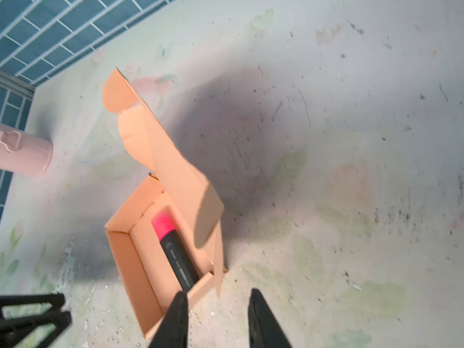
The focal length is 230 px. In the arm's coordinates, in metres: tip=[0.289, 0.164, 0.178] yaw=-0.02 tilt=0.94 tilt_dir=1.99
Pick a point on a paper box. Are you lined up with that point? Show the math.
Paper box: at (145, 286)
Spot straight below the gripper: (296, 277)
Offset right in the image: about -0.194 m
Offset up in the image: about -0.018 m
Image right, in the arm's axes = (cos(yaw), sin(yaw)) = (cos(-0.02), sin(-0.02)) = (1.000, -0.020)
Image up, in the arm's axes = (-sin(yaw), cos(yaw)) = (0.020, 1.000)
Move = offset right * image right + offset up * image up = -0.194 * (1.000, -0.020) + (-0.018) * (0.020, 1.000) = (-0.194, -0.014) m
New position = tip + move = (0.289, 0.164) + (-0.194, -0.014) = (0.095, 0.150) m
Length of the move = sqrt((-0.194)^2 + (-0.014)^2) = 0.195 m
Lined up (within 0.02 m)? 0.195 >= 0.02, so no
